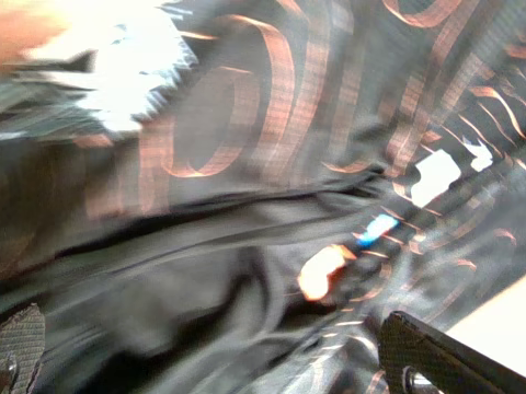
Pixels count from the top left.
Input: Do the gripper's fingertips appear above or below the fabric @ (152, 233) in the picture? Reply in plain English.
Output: In the picture, the gripper's fingertips are below the fabric @ (152, 233).
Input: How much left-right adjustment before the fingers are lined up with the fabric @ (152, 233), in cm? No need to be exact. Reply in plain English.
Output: With respect to the gripper tips, the lateral displacement of the fabric @ (152, 233) is 2 cm left.
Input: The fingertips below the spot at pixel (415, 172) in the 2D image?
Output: Yes.
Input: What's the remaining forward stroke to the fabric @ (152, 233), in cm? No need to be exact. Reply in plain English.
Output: Along the tool axis, the fabric @ (152, 233) sits beyond the tool tip by 4 cm.
